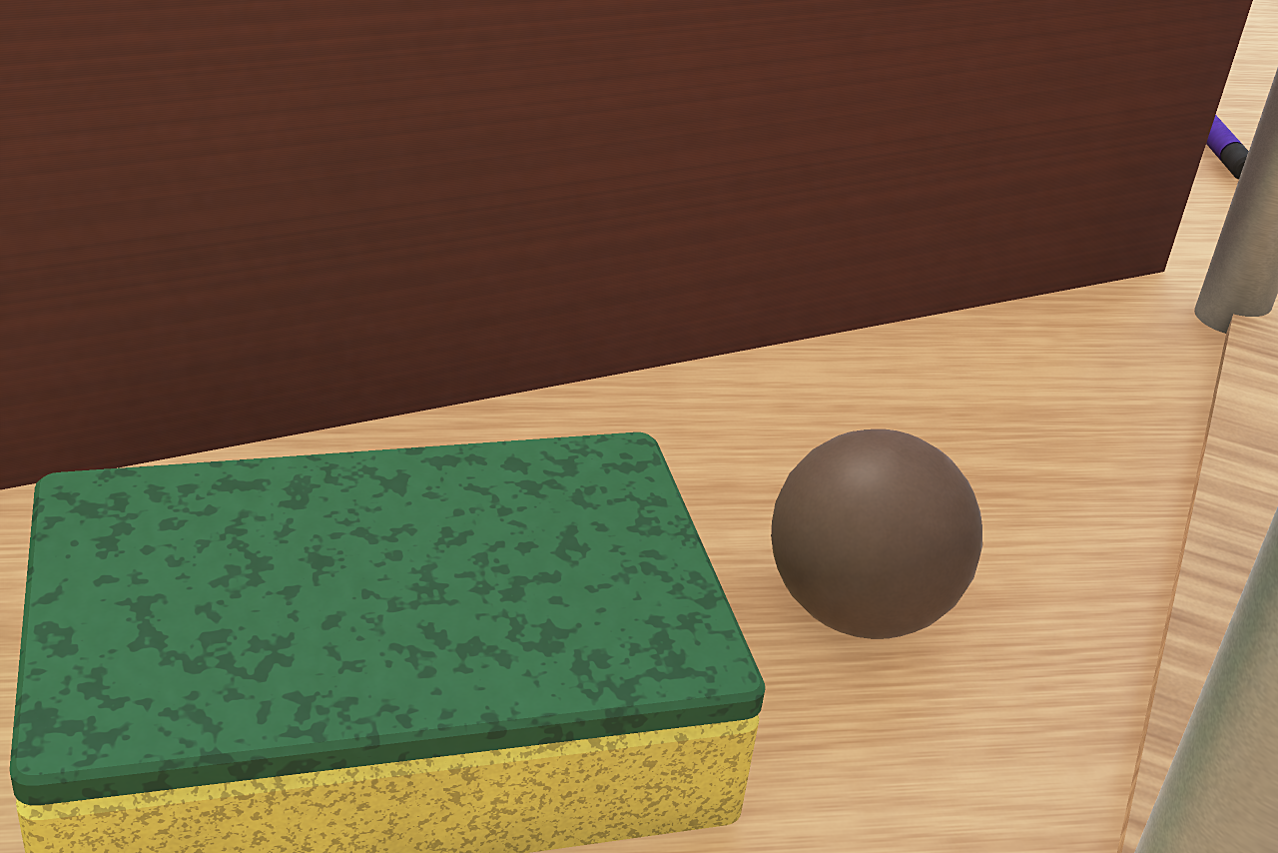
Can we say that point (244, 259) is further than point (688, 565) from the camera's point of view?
Yes

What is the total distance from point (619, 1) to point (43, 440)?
14.6 cm

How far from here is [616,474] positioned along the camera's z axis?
286 millimetres

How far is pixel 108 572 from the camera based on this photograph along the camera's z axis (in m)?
0.251

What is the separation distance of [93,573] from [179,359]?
76mm

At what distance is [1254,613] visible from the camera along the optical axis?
0.123 meters

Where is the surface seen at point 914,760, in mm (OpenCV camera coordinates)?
(49, 59, 278)

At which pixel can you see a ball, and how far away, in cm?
(877, 533), 27.8 cm

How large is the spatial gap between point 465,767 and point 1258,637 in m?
0.140

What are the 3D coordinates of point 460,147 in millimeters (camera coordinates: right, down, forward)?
(-36, -57, 319)

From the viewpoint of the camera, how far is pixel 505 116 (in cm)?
32.0

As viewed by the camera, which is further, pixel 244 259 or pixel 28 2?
pixel 244 259

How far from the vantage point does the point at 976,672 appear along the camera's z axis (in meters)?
0.298

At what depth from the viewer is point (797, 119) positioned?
354 mm

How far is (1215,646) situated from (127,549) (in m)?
0.202

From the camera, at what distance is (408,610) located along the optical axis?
0.251 m

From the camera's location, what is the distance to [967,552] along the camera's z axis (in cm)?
28.5
